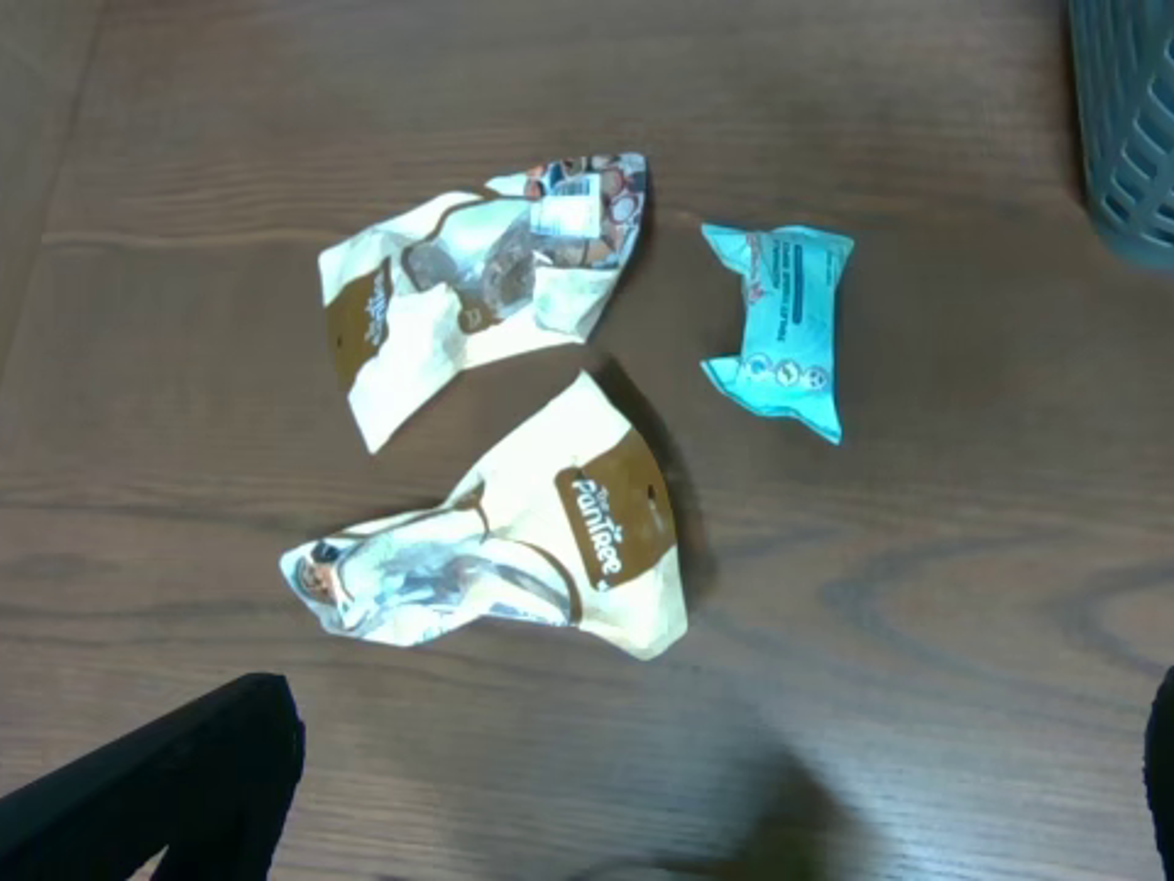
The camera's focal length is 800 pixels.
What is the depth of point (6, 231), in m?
0.563
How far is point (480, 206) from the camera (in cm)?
49.1
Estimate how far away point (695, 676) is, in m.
0.419
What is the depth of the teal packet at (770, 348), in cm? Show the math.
Actual size ≈ 10.5 cm
Opposite edges: (766, 418), (778, 229)
Size in the image = √((778 − 766)² + (418 − 229)²) = 189 px
Depth = focal length × actual size ÷ size in the image = 800 × 10.5 ÷ 189 = 44.4 cm
